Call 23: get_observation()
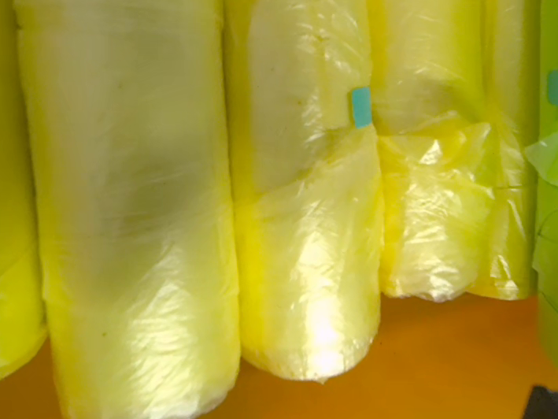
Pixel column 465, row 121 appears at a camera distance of 15.6 centimeters.
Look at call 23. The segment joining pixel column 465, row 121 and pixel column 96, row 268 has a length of 10.9 centimeters.
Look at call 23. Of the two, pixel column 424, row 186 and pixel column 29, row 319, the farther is pixel column 424, row 186.
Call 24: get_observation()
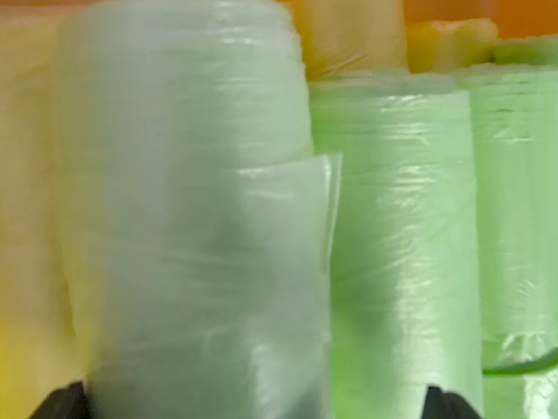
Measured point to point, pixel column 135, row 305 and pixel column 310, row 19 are 10.2 centimeters apart.
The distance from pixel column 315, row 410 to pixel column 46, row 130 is 7.4 centimeters.
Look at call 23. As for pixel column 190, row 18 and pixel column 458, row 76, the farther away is pixel column 458, row 76.
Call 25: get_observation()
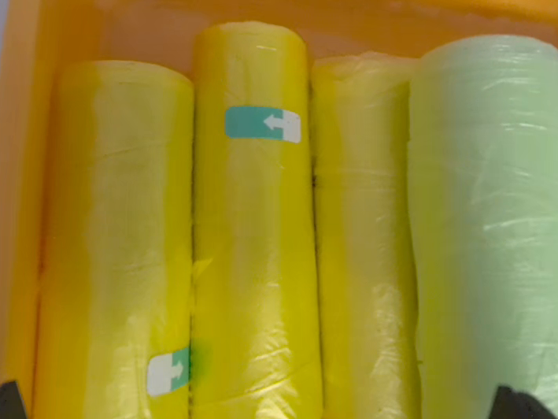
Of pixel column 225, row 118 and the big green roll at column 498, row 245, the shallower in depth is the big green roll at column 498, row 245.
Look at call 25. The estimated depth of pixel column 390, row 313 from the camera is 17.7 centimeters.
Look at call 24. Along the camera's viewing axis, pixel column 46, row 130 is 11.0 centimeters out.
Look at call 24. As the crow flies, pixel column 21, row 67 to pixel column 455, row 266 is 9.9 centimeters.
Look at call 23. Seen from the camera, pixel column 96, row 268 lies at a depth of 12.2 centimeters.
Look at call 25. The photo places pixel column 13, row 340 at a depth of 13.4 centimeters.
